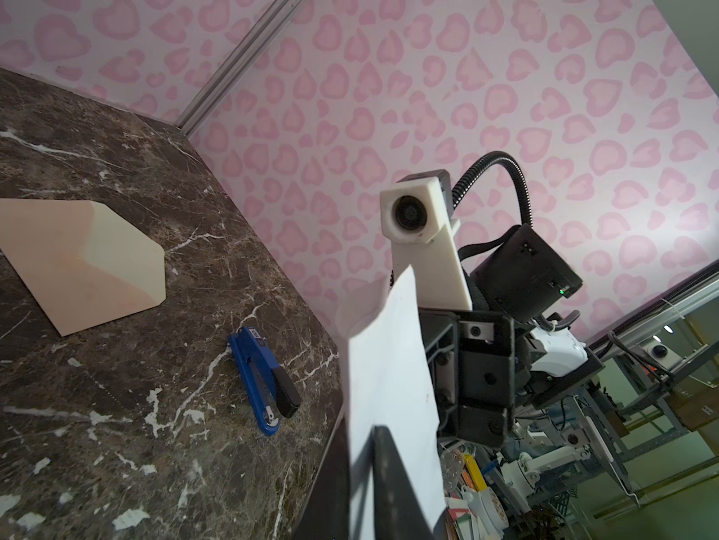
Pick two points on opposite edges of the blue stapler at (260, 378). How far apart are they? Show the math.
Actual size: about 6.4 cm
Edges: (244, 385), (285, 369)
Size in pixels = sqrt((285 - 244)^2 + (385 - 369)^2) = 44 px
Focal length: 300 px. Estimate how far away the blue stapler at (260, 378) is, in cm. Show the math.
Distance from the camera = focal length * actual size / size in pixels = 300 * 6.4 / 44 = 43.6 cm
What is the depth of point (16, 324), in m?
0.28
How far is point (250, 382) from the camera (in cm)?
45.3
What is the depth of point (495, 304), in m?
0.24
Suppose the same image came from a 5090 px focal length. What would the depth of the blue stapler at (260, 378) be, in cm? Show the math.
Distance from the camera = focal length * actual size / size in pixels = 5090 * 6.4 / 44 = 740.4 cm
